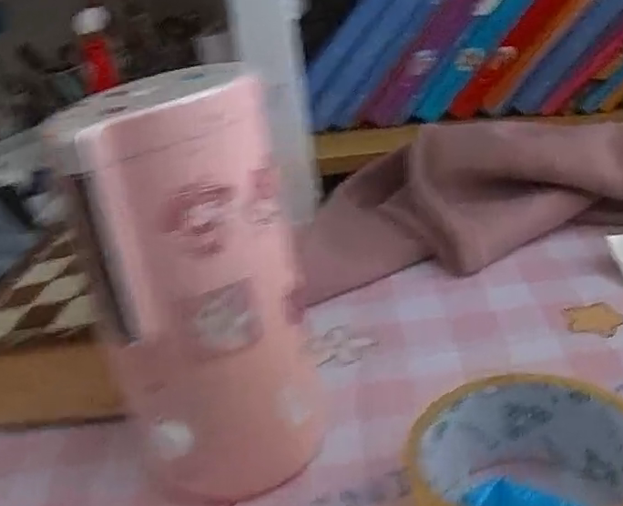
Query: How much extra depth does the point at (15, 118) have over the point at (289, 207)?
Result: 133 mm
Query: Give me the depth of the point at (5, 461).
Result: 334 mm
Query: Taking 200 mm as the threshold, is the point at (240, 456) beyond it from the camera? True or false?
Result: True
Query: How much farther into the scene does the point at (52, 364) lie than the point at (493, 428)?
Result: 81 mm
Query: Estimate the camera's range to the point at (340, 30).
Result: 565 mm
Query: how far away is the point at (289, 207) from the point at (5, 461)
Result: 286 mm
